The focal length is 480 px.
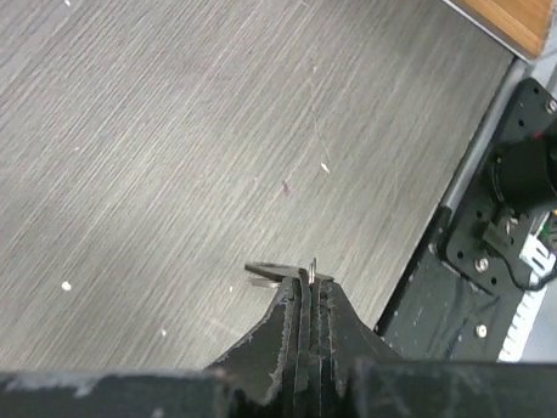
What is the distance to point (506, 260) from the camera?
0.38m

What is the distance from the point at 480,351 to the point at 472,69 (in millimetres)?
243

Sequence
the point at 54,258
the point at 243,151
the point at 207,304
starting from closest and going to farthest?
the point at 54,258 → the point at 207,304 → the point at 243,151

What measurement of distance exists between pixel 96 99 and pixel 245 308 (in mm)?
161

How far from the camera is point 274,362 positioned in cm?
8.0

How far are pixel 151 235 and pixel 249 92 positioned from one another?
0.393ft

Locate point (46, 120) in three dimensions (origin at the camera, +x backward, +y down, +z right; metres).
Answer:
(-0.298, -0.052, -0.137)

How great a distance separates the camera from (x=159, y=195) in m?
0.31

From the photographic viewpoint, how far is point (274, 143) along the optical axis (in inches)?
13.44

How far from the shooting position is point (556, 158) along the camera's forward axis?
0.30 metres

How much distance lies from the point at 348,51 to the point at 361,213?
12.7 centimetres

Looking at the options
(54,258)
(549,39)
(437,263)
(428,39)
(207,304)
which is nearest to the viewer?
(54,258)

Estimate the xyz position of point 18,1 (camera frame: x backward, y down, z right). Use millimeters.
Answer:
(-303, -123, -154)

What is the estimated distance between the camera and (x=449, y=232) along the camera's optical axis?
37.3 centimetres

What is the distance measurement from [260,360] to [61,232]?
243 millimetres

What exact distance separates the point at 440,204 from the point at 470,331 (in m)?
0.11

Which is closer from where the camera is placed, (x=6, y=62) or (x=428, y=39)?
(x=6, y=62)

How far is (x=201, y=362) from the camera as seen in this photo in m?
0.30

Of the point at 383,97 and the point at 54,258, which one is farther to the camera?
the point at 383,97

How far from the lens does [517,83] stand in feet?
1.40

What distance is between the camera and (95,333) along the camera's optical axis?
28.7cm

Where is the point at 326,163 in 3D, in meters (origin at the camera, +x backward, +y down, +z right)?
(-0.353, -0.033, 0.036)

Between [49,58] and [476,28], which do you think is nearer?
[49,58]
